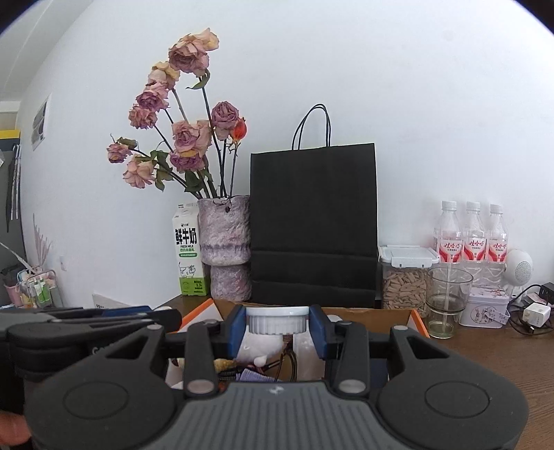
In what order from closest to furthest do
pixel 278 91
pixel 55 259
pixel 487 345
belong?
pixel 487 345 → pixel 278 91 → pixel 55 259

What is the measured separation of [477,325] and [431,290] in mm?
130

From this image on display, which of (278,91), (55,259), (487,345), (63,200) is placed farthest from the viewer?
(55,259)

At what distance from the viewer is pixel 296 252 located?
0.50 metres

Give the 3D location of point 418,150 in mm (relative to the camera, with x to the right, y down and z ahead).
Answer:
(305, -215, 464)

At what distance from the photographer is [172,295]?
2.639 ft

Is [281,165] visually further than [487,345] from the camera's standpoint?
Yes

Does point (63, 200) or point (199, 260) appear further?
point (63, 200)

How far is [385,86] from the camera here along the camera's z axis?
454mm

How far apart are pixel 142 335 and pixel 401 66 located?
660mm

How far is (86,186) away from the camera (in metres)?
0.92

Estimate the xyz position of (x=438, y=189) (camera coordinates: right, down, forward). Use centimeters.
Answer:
(34.9, -13.3, 46.5)

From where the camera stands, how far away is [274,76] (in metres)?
0.54

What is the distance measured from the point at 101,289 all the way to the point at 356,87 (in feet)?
4.18

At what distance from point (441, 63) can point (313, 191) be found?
46.1cm

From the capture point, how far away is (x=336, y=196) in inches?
17.60

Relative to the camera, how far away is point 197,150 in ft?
1.45

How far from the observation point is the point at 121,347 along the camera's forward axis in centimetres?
7.0

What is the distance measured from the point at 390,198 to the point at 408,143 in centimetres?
13.0

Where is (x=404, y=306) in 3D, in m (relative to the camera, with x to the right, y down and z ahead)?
(0.241, 0.106, 0.439)

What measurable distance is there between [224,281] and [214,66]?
0.60m

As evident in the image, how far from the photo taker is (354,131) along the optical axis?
1.662 ft

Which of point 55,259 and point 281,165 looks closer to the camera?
point 281,165
